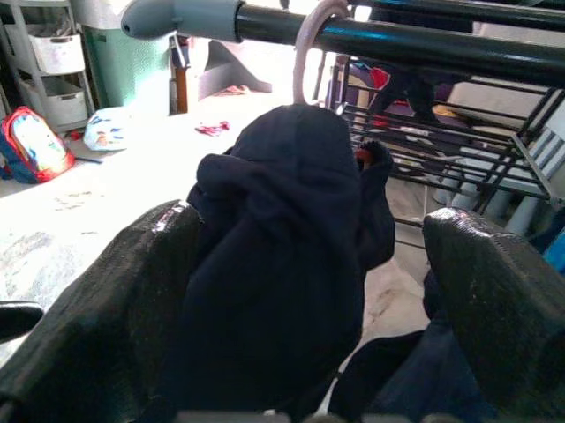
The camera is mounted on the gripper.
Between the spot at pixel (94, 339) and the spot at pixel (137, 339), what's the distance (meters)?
0.009 meters
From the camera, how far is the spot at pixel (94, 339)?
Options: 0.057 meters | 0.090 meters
0.057 meters
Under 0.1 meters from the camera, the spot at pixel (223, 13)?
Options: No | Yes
No
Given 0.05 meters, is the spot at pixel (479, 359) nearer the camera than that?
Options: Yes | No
No
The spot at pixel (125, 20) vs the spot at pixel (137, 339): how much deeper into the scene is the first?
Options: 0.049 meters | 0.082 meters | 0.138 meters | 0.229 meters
0.138 meters
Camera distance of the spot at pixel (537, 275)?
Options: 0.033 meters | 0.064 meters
0.064 meters
